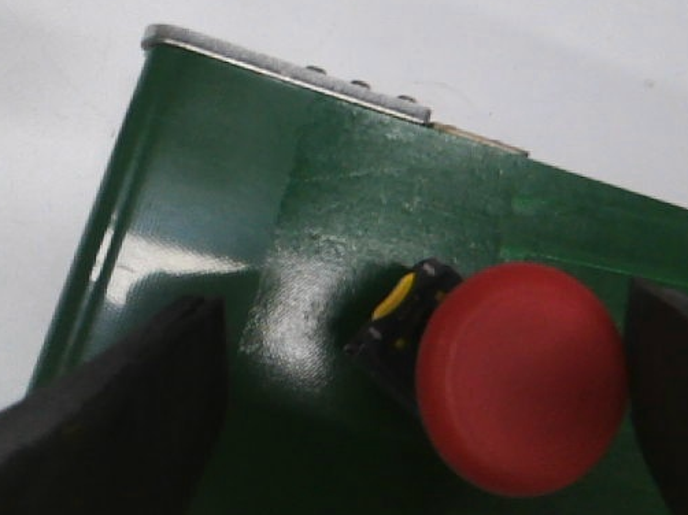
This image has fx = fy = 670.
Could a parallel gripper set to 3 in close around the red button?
yep
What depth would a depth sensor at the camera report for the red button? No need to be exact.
5 in
